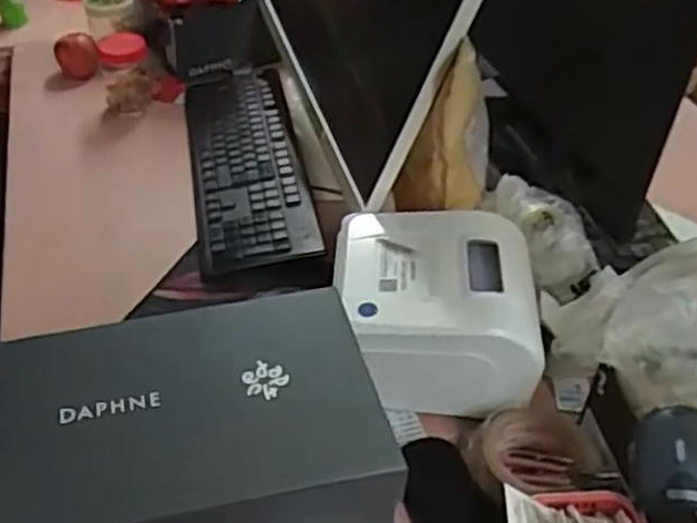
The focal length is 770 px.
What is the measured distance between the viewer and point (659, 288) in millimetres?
739

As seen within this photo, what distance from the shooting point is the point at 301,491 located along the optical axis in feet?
1.64

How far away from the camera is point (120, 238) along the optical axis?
1042 mm

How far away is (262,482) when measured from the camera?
1.627 ft

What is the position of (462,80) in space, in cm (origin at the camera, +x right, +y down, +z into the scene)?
(10.6, -17.0, 74.0)

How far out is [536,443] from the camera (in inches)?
28.88

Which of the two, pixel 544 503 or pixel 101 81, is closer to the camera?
pixel 544 503

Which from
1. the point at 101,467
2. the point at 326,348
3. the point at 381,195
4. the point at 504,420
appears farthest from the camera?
the point at 381,195

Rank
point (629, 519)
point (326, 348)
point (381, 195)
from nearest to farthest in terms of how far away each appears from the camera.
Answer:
point (326, 348) < point (629, 519) < point (381, 195)

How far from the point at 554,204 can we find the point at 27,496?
61.7cm

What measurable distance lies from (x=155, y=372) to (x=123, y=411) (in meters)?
0.04

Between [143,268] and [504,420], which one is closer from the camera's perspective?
[504,420]

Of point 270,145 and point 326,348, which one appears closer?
point 326,348

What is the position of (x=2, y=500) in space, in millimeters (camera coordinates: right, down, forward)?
(-221, 153, 467)

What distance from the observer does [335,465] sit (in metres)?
0.51

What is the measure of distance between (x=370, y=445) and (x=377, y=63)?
0.54m

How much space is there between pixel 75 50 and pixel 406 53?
517mm

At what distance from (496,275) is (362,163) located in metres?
0.24

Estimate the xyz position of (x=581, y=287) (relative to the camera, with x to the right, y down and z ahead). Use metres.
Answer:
(0.252, 0.029, 0.868)

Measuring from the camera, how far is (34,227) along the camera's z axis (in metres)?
1.12

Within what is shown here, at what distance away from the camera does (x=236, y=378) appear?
1.812ft

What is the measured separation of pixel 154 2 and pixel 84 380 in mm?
763

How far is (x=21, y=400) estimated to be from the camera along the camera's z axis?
518 mm
